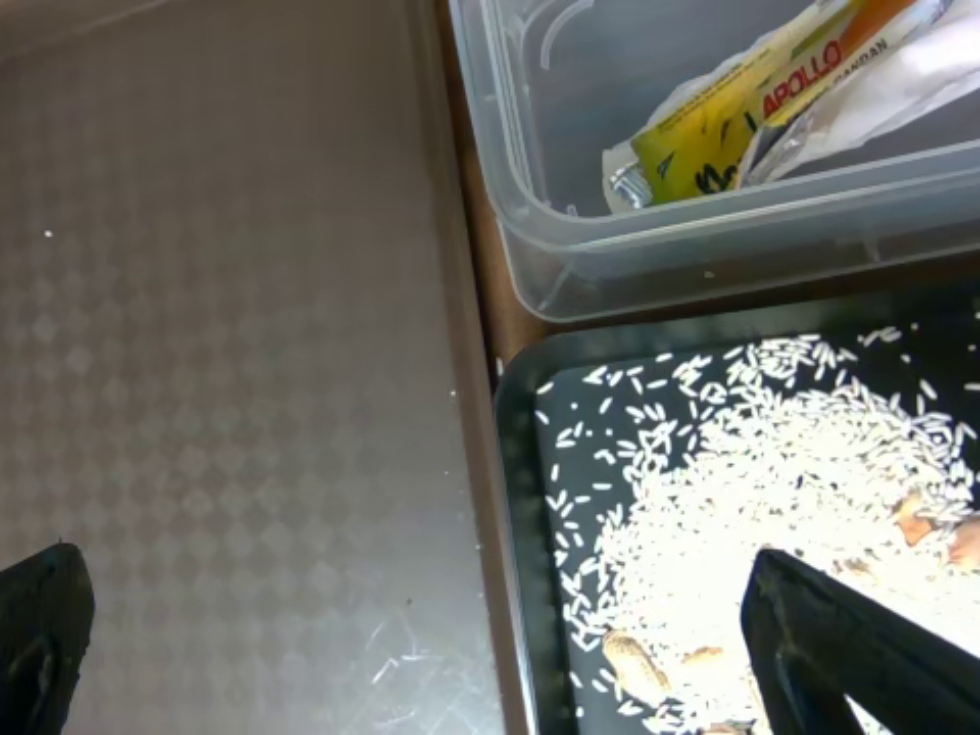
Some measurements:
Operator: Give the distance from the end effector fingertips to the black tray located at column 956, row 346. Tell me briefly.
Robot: Around 218 mm to the black tray.
